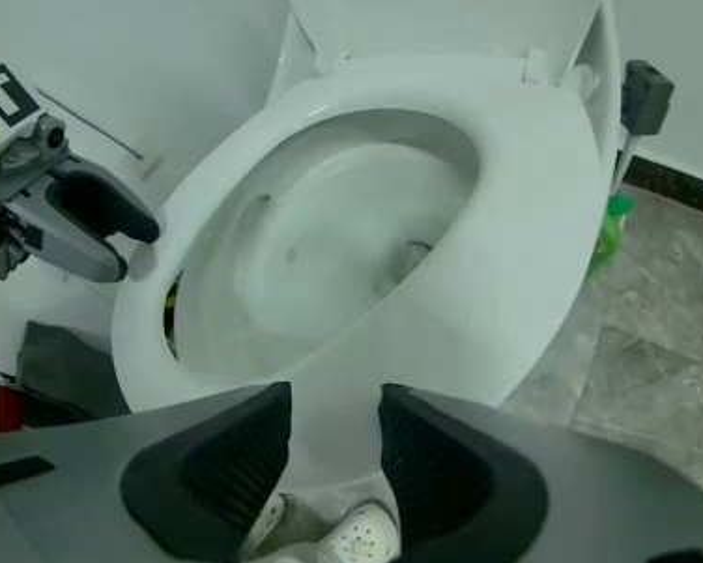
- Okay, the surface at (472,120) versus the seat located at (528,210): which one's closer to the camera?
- the seat located at (528,210)
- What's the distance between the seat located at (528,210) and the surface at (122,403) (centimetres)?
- 87.3cm
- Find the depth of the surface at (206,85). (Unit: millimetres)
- 624mm
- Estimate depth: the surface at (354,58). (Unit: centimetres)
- 29.9cm
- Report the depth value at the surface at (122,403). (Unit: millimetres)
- 572mm
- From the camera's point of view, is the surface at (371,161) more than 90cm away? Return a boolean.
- false
